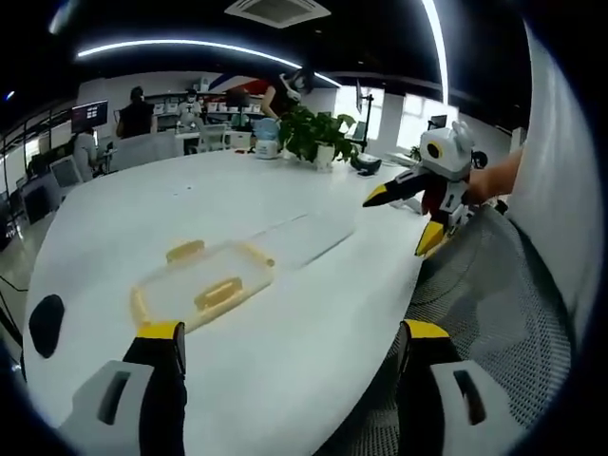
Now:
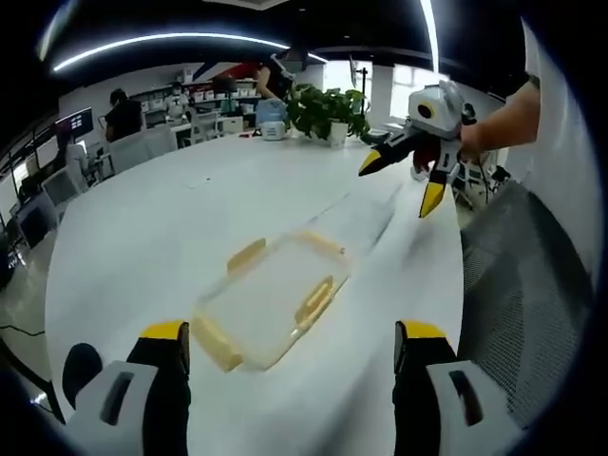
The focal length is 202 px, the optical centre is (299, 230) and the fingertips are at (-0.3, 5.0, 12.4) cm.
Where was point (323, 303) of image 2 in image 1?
[230, 301]
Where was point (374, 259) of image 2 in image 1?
[302, 274]
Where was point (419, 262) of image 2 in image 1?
[350, 282]
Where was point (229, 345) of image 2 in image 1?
[145, 314]
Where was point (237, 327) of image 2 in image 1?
[159, 305]
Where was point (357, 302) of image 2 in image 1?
[269, 308]
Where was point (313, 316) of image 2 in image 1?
[217, 309]
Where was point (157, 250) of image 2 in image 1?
[129, 239]
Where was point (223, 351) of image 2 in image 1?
[141, 317]
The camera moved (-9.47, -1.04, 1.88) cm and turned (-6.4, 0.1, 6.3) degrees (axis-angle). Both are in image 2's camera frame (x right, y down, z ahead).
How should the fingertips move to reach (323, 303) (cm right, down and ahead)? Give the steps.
Same point in image 1: (230, 301)
Lens distortion: too large to triangulate
Estimated depth ≈ 19.1 cm
Right of the camera ≈ 2.4 cm
Down from the camera ≈ 7.3 cm
From the fingertips = (right, down, depth) - fingertips = (2.4, 7.3, 19.1) - (-0.3, 5.0, 12.4) = (2.7, 2.3, 6.7) cm
Between the fingers? no
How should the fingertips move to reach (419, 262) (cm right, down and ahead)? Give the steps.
Same point in image 1: (350, 282)
Lens distortion: too large to triangulate
Estimated depth ≈ 25.9 cm
Right of the camera ≈ 17.8 cm
Down from the camera ≈ 4.8 cm
From the fingertips = (right, down, depth) - fingertips = (17.8, 4.8, 25.9) - (-0.3, 5.0, 12.4) = (18.1, -0.2, 13.5) cm
Between the fingers? no
